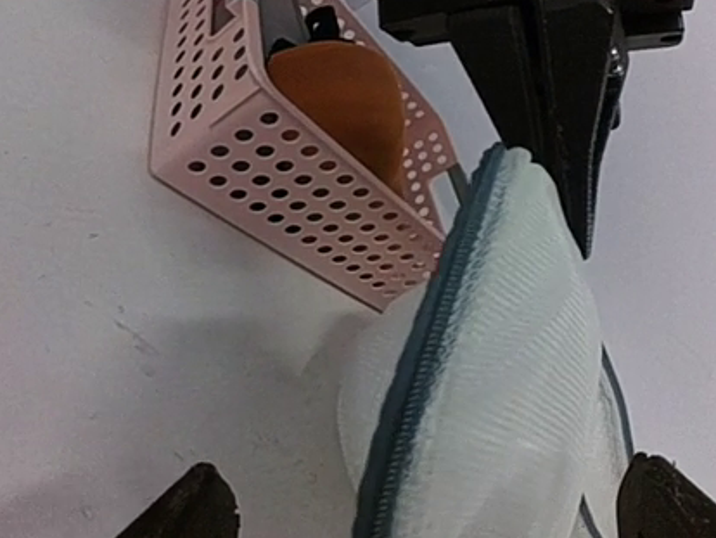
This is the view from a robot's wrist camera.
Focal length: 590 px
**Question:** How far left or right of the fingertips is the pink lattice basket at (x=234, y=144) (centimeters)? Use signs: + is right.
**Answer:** -8.9

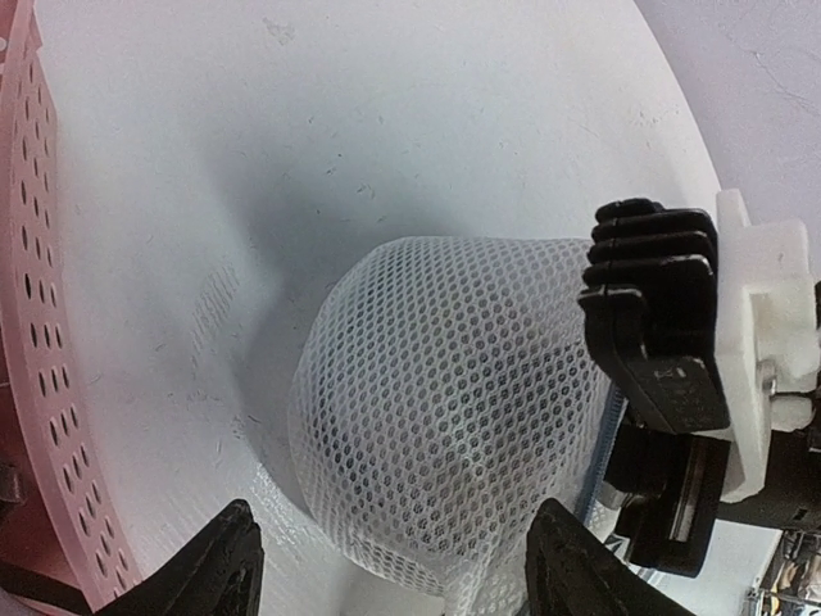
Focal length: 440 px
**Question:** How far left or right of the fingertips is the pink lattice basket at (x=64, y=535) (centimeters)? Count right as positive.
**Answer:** -8.8

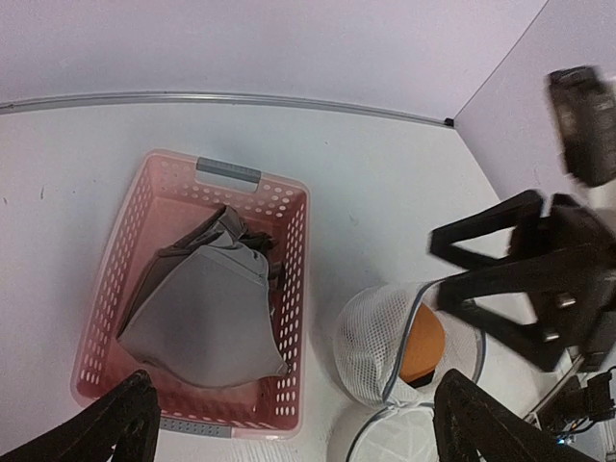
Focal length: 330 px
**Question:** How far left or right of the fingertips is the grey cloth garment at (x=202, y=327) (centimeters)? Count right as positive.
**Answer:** -8.9

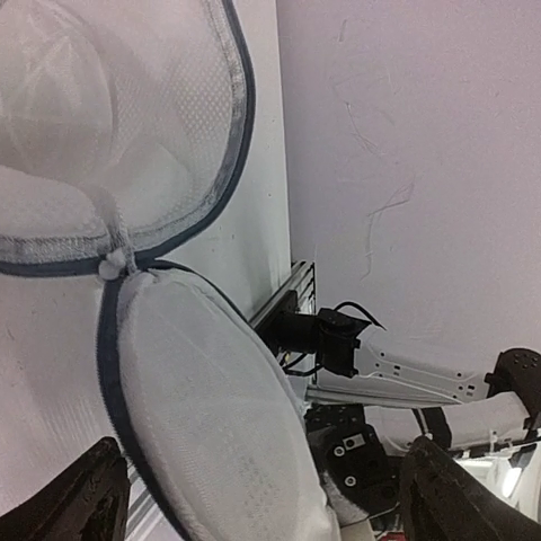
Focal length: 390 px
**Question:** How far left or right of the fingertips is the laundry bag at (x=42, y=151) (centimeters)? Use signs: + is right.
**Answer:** -14.6

